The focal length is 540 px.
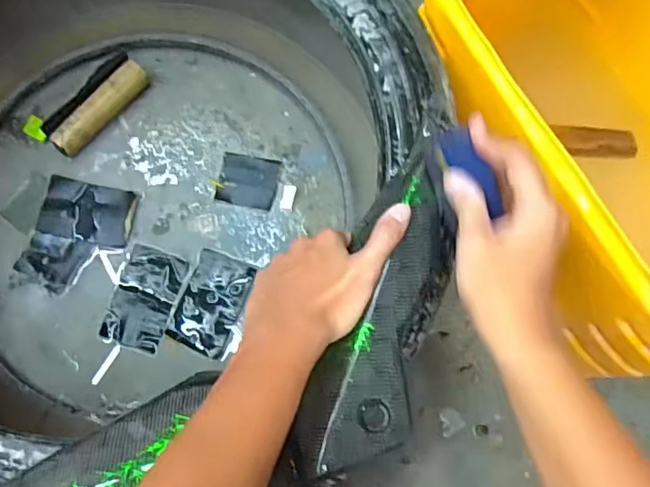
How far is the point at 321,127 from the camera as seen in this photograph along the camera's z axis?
0.666 m

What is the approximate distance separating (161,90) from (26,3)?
0.592 ft

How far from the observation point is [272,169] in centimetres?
66.8

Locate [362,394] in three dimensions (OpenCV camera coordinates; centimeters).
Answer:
(2.4, 10.2, 37.0)

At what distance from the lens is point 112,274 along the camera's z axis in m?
0.615

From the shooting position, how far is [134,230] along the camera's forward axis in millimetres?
634

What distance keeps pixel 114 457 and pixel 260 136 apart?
1.431 ft

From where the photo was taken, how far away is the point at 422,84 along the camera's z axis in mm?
458

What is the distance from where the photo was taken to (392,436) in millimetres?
368

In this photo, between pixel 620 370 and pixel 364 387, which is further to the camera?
pixel 620 370

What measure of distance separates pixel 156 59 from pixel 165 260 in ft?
0.863

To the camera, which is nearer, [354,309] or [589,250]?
[354,309]

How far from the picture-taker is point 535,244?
0.356 m

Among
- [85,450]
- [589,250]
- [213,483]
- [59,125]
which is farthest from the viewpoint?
[59,125]

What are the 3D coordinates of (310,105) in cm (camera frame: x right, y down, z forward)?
(-2.0, -16.9, 67.0)

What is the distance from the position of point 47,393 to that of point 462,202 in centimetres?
48.0

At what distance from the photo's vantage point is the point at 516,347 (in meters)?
0.350

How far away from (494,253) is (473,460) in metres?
0.350

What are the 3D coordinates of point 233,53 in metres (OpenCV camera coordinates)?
(-0.119, -0.243, 0.689)

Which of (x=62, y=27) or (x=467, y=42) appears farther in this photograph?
(x=62, y=27)

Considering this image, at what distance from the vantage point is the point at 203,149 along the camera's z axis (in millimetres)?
660

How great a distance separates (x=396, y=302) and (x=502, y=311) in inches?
2.75

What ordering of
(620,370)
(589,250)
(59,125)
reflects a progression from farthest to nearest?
(59,125)
(620,370)
(589,250)
